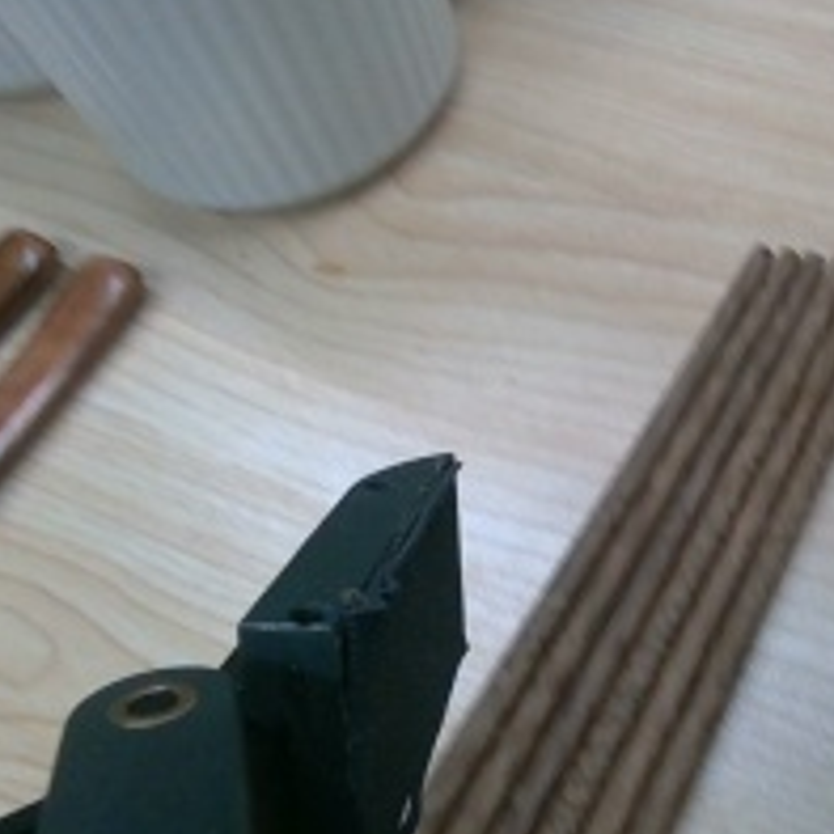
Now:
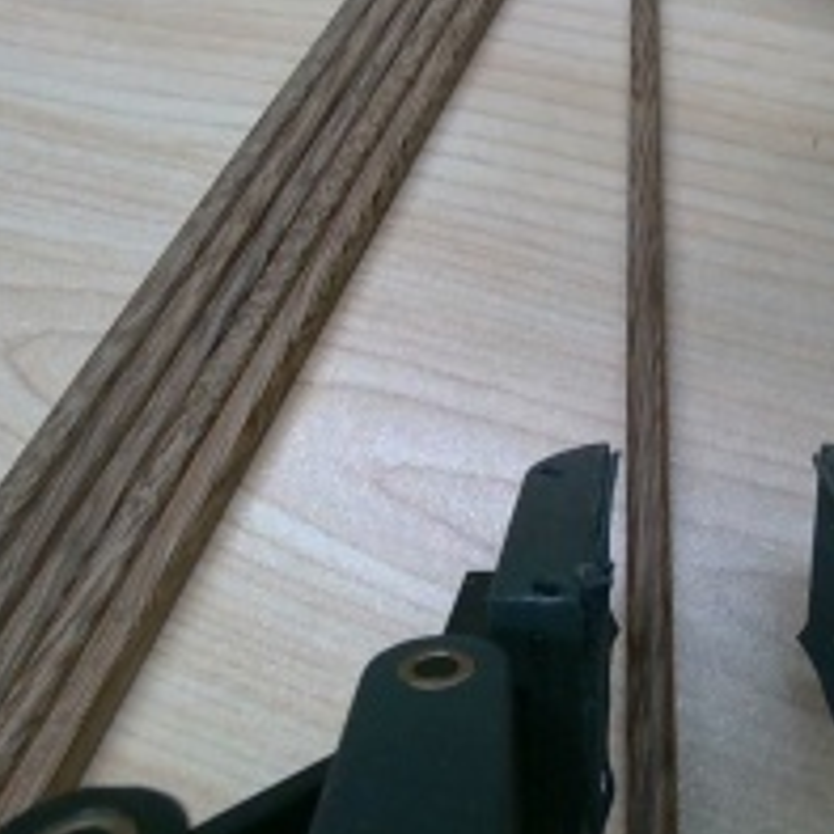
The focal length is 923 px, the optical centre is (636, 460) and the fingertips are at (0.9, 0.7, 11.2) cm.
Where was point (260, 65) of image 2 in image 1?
[560, 478]
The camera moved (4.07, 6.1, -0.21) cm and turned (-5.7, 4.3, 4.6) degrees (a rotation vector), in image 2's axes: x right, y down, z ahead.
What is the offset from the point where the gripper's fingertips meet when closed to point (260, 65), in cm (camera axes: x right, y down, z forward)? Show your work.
Match in image 1: (560, 478)
Lens distortion: small
Corrected for the turn = (560, 478) rotated by (5.7, -4.3, -4.6) degrees = (487, 395)
Shift in y = 395 − 65 = 330 px
Pixels from centre = 395 − 460 = -65 px
Depth = (focal length × move down − pixels from centre × move ahead) ÷ shift = (923 × 6.1 − (-65) × (-0.21)) ÷ 330 = (5630.3 − 13.65) ÷ 330 = 5616.65 ÷ 330 = 17.0 cm
Right of the camera = (x − centre x) × depth ÷ focal length = (260 − 636) × 17.0 ÷ 923 = -6.9 cm
Down from the camera = (y − centre y) × depth ÷ focal length = (65 − 460) × 17.0 ÷ 923 = -7.3 cm
Offset = (right, down, depth) − fingertips = (-6.9, -7.3, 17.0) − (0.9, 0.7, 11.2) = (-7.8, -8.0, 5.8) cm
Is that point where the fingertips would close? no
